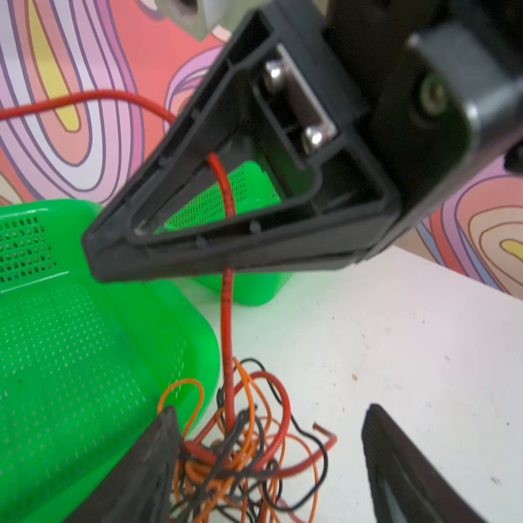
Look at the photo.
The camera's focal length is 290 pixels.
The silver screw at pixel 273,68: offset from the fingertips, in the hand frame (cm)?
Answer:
right by 0.1, up by 9.5 and forward by 2.8
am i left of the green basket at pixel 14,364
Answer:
No.
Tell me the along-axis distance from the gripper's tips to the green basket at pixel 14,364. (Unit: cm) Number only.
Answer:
15.8
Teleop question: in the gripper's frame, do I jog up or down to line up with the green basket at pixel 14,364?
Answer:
down
